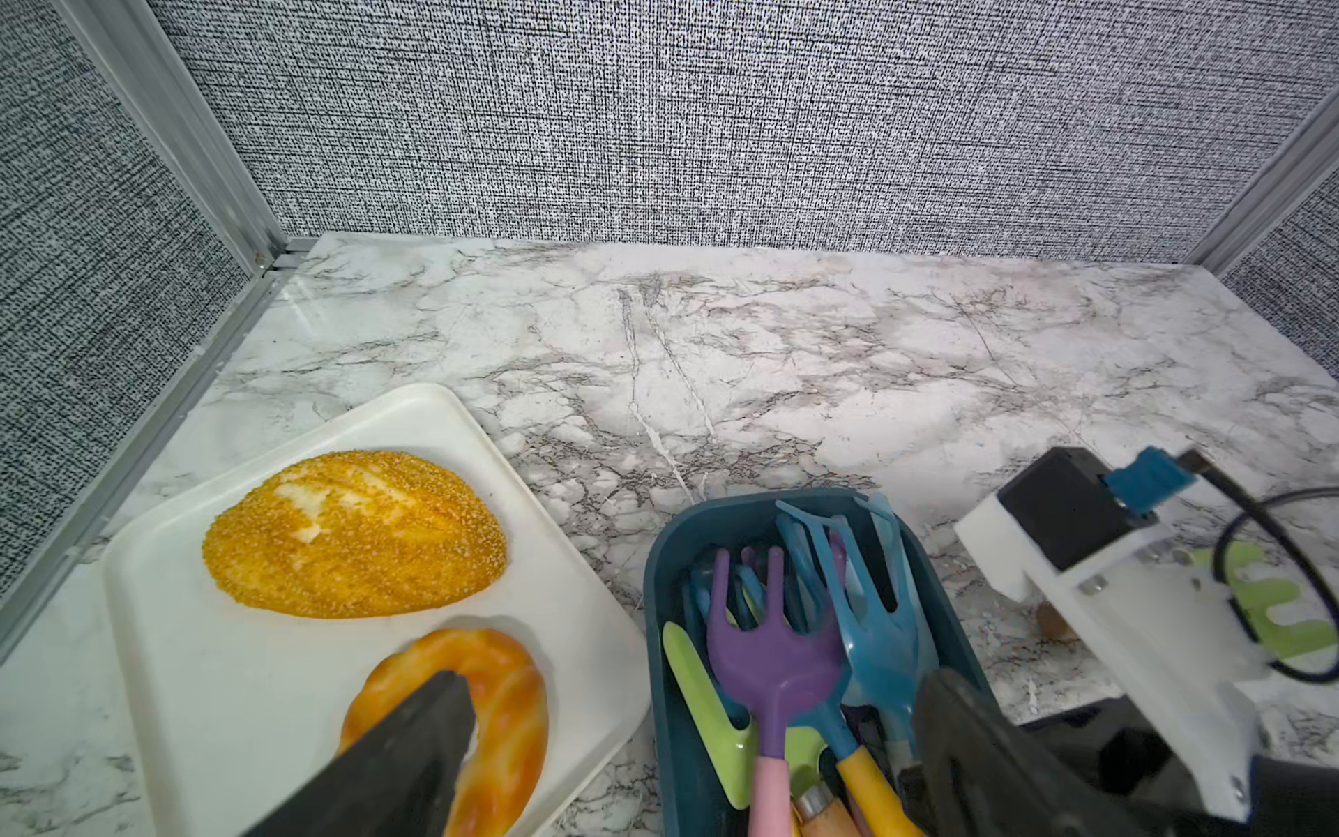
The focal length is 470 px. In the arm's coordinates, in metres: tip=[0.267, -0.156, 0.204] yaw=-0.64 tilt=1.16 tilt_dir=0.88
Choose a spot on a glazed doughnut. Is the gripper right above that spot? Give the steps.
Glazed doughnut: at (499, 774)
Going straight down, the gripper lands at: (647, 780)
Error right in the image ≈ -0.071 m
Error up in the image ≈ 0.000 m
Image right, in the arm's axes = (cos(yaw), sin(yaw)) = (cos(-0.64), sin(-0.64)) = (0.802, -0.597)
Image up, in the arm's axes = (-sin(yaw), cos(yaw)) = (0.597, 0.802)
Move = error right · image right + error up · image up = -0.071 · (0.802, -0.597) + 0.000 · (0.597, 0.802) = (-0.057, 0.042) m
New position = tip + move = (0.267, -0.156) + (-0.057, 0.042) = (0.210, -0.114) m
Distance to move = √((-0.057)² + 0.042²) = 0.071 m
Lined up (within 0.02 m)? 0.071 ≥ 0.02, so no
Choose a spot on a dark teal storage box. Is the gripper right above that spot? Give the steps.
Dark teal storage box: at (732, 521)
Going straight down, the gripper lands at: (647, 780)
Error right in the image ≈ 0.044 m
Error up in the image ≈ 0.118 m
Image right, in the arm's axes = (cos(yaw), sin(yaw)) = (cos(-0.64), sin(-0.64)) = (0.802, -0.597)
Image up, in the arm's axes = (-sin(yaw), cos(yaw)) = (0.597, 0.802)
Move = error right · image right + error up · image up = 0.044 · (0.802, -0.597) + 0.118 · (0.597, 0.802) = (0.106, 0.068) m
New position = tip + move = (0.267, -0.156) + (0.106, 0.068) = (0.373, -0.088) m
Distance to move = √(0.106² + 0.068²) = 0.126 m
Lined up (within 0.02 m)? 0.126 ≥ 0.02, so no
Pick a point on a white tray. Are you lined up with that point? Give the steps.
White tray: at (244, 681)
Going straight down, the gripper lands at: (647, 780)
Error right in the image ≈ -0.225 m
Error up in the image ≈ 0.041 m
Image right, in the arm's axes = (cos(yaw), sin(yaw)) = (cos(-0.64), sin(-0.64)) = (0.802, -0.597)
Image up, in the arm's axes = (-sin(yaw), cos(yaw)) = (0.597, 0.802)
Move = error right · image right + error up · image up = -0.225 · (0.802, -0.597) + 0.041 · (0.597, 0.802) = (-0.156, 0.167) m
New position = tip + move = (0.267, -0.156) + (-0.156, 0.167) = (0.111, 0.011) m
Distance to move = √((-0.156)² + 0.167²) = 0.229 m
Lined up (within 0.02 m)? 0.229 ≥ 0.02, so no
